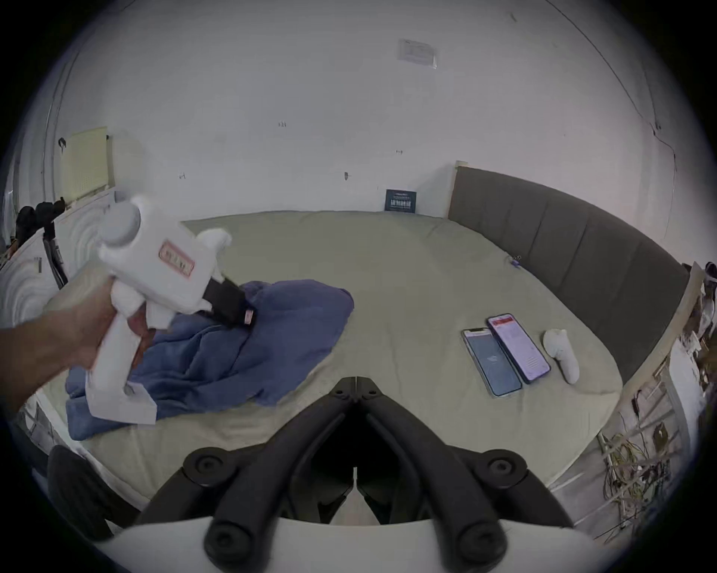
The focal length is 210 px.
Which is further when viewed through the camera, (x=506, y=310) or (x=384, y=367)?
(x=506, y=310)

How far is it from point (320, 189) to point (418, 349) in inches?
38.41

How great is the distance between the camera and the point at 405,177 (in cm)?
103.5

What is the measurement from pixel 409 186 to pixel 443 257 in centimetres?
66.6

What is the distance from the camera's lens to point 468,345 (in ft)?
1.084

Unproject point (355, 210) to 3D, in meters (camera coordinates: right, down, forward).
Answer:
(-0.017, -0.418, 1.108)

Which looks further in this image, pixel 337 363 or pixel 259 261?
pixel 259 261

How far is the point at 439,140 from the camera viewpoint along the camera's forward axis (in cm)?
92.5

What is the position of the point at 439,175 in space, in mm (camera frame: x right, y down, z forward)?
(454, -626, 1038)

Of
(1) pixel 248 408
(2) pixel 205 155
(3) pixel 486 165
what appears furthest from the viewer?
(3) pixel 486 165

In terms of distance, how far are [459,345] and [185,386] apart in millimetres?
425

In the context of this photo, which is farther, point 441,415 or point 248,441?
point 441,415

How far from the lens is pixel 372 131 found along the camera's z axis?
0.885 metres

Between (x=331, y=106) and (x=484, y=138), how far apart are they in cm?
89.0

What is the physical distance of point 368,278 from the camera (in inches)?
18.98

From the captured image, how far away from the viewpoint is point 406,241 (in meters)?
0.686

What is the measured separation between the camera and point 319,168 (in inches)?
37.97

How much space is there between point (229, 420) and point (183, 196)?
131.9 centimetres

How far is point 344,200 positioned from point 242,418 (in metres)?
1.071

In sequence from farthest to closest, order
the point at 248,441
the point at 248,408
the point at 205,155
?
1. the point at 205,155
2. the point at 248,408
3. the point at 248,441

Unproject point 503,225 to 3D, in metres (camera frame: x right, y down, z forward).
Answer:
(0.526, -0.221, 0.634)

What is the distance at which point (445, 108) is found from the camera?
817 mm

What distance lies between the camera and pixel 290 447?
2.07 inches
